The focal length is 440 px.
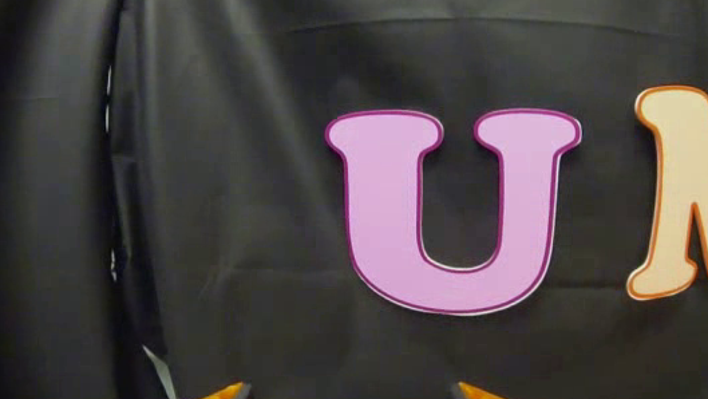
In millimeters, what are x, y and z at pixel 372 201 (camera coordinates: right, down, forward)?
(22, 3, 511)

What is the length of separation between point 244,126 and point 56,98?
0.248 metres

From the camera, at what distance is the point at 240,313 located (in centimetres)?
50.8

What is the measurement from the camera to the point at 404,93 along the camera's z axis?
49.8cm

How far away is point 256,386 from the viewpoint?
50.9 cm

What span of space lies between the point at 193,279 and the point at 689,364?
27.72 inches

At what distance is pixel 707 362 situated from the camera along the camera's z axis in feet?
1.377

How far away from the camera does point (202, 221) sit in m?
0.510

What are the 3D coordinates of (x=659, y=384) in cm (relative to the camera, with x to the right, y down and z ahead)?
(43.5, 30.0, 44.1)

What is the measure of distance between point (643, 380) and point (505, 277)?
29.1 centimetres

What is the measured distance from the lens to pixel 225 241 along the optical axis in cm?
51.4

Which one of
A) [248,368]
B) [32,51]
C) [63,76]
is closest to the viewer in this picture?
[32,51]

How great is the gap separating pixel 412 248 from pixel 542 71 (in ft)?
0.939

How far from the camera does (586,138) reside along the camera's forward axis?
1.447 ft

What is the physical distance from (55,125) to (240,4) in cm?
31.2

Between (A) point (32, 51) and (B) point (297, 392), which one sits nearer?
(A) point (32, 51)

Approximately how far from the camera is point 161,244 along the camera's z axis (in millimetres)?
494

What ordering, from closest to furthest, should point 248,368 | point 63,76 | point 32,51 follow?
point 32,51 → point 63,76 → point 248,368

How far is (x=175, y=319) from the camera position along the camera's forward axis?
0.498 m

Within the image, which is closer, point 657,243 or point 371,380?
point 657,243

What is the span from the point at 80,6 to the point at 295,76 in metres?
0.318

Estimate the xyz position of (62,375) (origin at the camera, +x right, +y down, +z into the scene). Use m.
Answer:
(-0.359, 0.243, 0.393)

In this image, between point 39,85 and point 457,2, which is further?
point 457,2
